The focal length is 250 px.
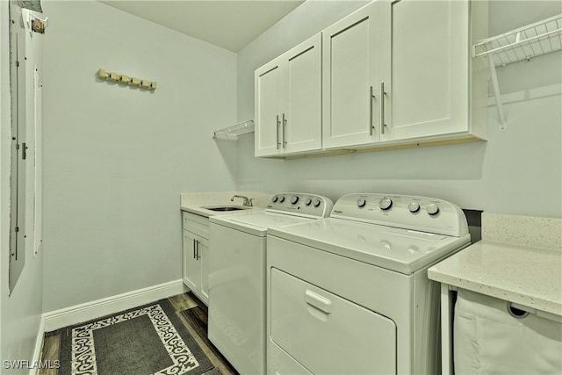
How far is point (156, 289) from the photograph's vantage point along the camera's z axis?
8.11ft

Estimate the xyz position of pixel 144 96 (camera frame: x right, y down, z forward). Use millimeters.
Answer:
(-1294, -865, 2402)

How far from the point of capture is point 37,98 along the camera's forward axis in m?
1.59

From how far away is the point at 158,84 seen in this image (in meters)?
2.48

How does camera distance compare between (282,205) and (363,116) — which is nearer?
(363,116)

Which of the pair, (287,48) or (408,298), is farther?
(287,48)

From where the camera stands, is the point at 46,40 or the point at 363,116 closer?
the point at 363,116

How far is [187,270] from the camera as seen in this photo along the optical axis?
2545 millimetres

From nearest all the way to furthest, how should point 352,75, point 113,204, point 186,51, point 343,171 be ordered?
1. point 352,75
2. point 343,171
3. point 113,204
4. point 186,51

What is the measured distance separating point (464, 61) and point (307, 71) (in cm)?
92

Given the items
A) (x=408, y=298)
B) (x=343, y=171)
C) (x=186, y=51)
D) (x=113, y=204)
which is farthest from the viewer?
(x=186, y=51)

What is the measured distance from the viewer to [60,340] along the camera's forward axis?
1.87m

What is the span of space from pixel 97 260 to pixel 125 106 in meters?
1.38

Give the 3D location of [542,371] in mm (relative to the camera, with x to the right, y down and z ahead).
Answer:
(703, 496, 682)

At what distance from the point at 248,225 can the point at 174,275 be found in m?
1.61

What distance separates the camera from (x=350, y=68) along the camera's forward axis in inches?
57.0

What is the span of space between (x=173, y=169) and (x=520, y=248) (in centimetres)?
263

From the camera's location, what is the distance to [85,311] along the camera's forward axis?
6.95 ft

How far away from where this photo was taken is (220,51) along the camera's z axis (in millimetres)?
2914

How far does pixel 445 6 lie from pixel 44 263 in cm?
301

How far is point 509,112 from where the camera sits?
1161mm

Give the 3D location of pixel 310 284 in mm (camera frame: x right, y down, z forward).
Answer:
(128, 421, 1105)

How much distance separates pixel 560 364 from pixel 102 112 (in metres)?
2.96
